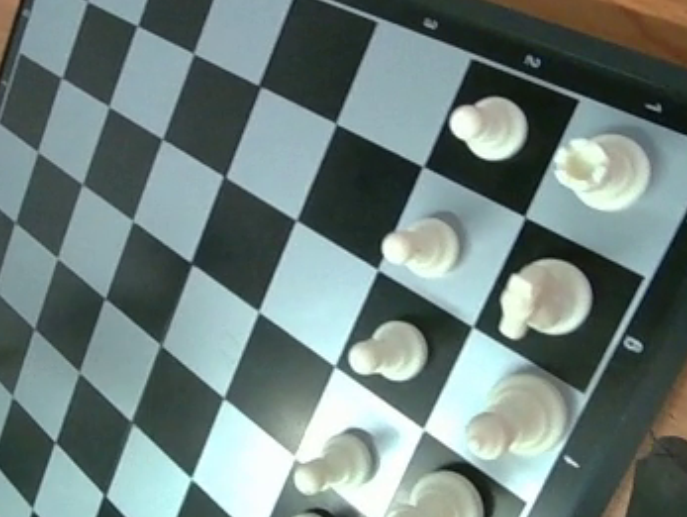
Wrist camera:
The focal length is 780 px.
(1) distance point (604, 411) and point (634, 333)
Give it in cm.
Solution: About 2.0 cm
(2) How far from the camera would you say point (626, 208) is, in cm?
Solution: About 18.4 cm
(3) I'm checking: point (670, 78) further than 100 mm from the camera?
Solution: Yes
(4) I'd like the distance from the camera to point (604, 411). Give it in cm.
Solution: About 18.8 cm
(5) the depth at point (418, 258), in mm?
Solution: About 199 mm
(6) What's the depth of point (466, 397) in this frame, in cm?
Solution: About 20.6 cm
